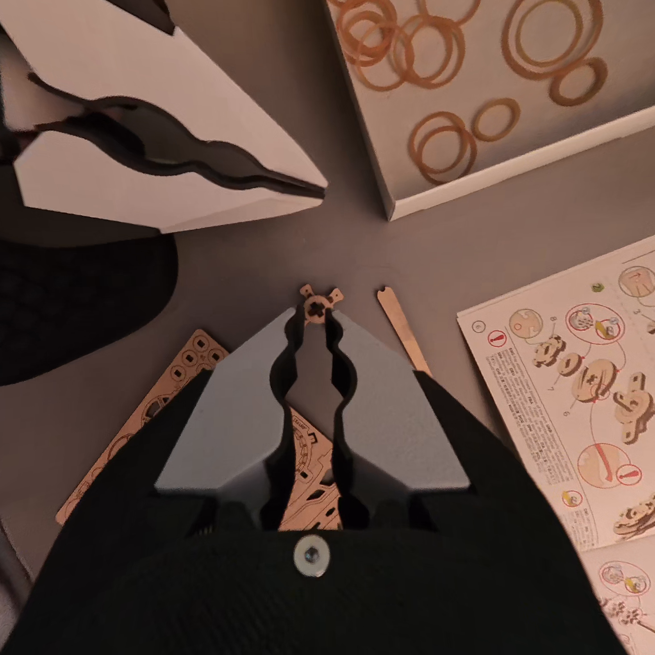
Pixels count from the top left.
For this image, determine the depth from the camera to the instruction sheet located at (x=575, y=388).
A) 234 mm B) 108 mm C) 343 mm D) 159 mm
D)
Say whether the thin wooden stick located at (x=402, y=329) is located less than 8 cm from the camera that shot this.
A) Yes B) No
B)
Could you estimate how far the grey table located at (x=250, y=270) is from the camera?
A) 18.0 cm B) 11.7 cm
A)
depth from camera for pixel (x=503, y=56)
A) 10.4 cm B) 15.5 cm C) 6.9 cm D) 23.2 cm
B)
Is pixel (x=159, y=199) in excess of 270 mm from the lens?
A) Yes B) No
B)
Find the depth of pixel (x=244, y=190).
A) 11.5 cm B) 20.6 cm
A)
